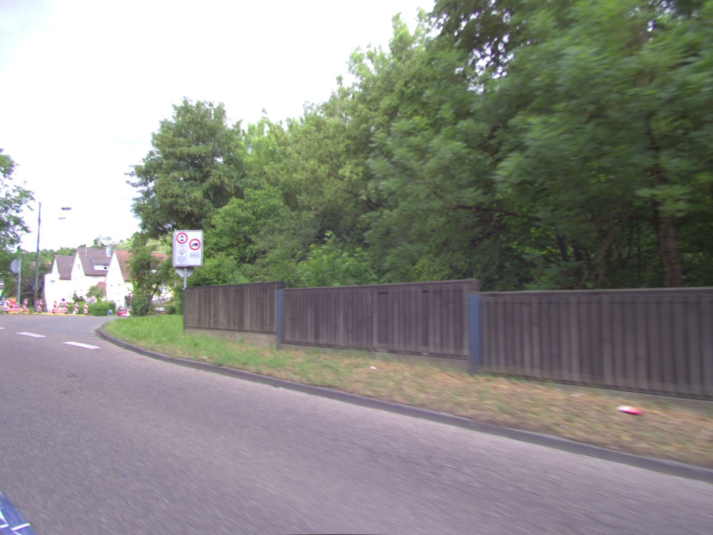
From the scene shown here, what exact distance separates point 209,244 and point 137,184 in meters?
9.42

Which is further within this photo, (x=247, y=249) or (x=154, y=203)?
(x=154, y=203)

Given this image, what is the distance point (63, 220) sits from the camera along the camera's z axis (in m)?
37.2

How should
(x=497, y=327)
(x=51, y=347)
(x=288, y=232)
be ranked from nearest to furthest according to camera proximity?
(x=497, y=327) → (x=51, y=347) → (x=288, y=232)

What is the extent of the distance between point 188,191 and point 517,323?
26.9 metres

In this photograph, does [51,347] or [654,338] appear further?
[51,347]

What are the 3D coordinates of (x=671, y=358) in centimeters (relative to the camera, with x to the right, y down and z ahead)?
(289, 81, 423)

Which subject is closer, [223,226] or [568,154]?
[568,154]

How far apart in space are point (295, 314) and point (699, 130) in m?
6.52

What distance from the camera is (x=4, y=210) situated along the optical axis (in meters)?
32.9

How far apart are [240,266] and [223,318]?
18482 millimetres

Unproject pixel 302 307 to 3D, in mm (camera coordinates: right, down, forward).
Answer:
(-965, 693, 7825)

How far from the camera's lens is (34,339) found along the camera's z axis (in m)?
10.9

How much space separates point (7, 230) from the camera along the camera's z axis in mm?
32647

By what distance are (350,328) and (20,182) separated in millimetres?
39524

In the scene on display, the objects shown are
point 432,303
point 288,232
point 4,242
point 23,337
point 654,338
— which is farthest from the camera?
point 4,242

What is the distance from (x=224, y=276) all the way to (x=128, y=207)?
1157cm

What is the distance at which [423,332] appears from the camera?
6.08 metres

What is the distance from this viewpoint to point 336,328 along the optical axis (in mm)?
7218

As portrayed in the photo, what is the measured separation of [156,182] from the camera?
2914 cm

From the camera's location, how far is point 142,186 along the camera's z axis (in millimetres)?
31356

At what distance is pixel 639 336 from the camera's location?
4.41m

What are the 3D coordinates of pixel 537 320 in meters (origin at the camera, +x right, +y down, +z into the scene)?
(2.02, 0.58, 5.09)
